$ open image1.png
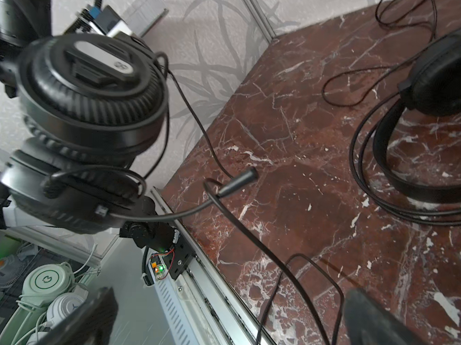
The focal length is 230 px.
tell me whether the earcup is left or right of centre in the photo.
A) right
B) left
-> A)
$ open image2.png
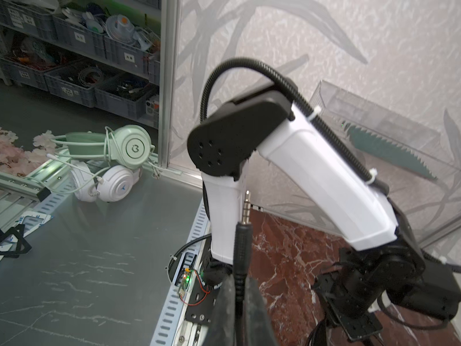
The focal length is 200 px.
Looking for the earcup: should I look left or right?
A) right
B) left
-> B)
